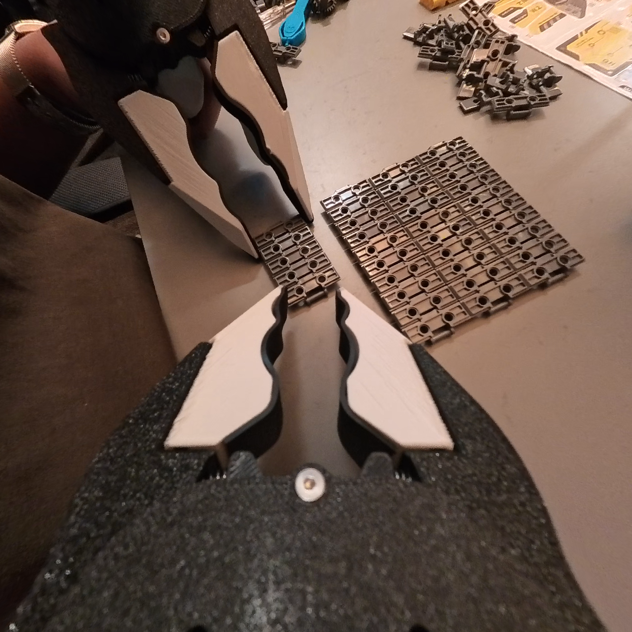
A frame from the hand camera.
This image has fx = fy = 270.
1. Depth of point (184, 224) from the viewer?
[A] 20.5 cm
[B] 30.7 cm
A
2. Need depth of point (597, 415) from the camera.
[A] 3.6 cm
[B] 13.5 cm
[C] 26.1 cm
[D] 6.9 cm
B
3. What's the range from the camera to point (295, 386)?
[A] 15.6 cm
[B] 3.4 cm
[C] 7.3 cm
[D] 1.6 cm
A
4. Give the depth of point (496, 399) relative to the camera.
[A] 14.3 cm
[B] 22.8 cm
A
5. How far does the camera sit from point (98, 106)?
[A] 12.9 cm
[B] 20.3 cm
A
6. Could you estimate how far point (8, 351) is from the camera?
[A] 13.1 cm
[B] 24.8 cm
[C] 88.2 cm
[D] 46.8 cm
A
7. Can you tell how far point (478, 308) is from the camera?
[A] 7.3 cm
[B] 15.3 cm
B
